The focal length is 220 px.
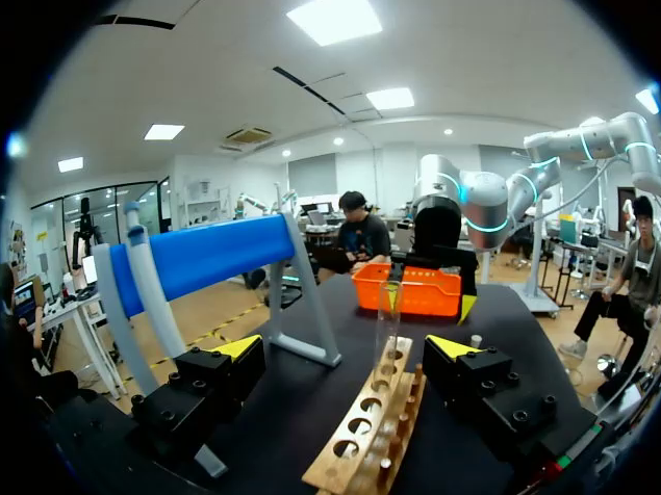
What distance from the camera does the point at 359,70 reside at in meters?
1.89

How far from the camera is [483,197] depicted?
0.34 metres

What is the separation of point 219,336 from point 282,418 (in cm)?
186.4

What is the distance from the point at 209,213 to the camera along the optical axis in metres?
4.32

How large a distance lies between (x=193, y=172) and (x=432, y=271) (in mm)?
4954

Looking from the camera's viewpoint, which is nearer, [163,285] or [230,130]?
[163,285]

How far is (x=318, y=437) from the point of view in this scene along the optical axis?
208mm

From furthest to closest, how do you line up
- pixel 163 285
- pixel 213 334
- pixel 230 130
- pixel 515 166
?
1. pixel 515 166
2. pixel 230 130
3. pixel 213 334
4. pixel 163 285

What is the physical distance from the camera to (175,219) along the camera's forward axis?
386.6 centimetres

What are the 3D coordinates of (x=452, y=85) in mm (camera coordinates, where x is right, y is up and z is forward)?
(1526, 2139, 1961)

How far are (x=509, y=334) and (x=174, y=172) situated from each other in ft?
17.23

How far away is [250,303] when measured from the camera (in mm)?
2504

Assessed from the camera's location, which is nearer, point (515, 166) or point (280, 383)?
point (280, 383)

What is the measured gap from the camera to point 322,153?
17.988 ft

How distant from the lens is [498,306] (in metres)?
0.47

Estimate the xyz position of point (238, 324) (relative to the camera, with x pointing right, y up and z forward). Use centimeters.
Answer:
(-92.1, -75.9, 197.4)

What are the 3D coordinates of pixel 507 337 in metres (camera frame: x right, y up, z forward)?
(0.385, -0.193, 0.338)

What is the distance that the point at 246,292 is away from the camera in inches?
112.32

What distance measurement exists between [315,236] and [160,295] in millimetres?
2303

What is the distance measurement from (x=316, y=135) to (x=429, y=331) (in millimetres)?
4259

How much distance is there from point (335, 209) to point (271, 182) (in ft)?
6.55

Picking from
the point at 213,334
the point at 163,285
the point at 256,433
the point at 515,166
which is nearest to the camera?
the point at 163,285

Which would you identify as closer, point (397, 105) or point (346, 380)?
point (346, 380)
